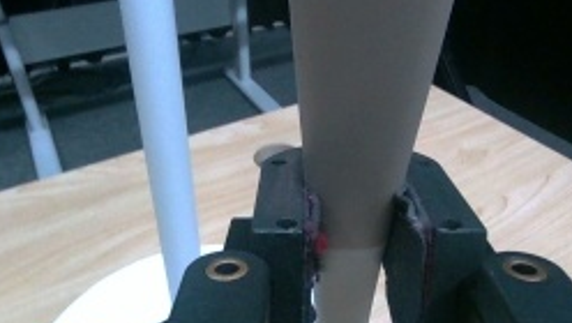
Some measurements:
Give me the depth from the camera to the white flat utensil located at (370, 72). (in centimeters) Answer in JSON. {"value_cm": 6.6}
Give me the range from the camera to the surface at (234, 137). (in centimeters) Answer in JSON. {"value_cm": 54.0}
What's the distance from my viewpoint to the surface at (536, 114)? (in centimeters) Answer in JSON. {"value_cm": 156.8}
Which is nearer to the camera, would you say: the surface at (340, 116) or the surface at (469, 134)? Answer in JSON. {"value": "surface at (340, 116)"}
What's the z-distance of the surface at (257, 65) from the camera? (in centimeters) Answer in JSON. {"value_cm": 215.7}
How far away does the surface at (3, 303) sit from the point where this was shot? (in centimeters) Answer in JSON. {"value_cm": 36.1}
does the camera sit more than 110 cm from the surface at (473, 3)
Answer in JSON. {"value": true}
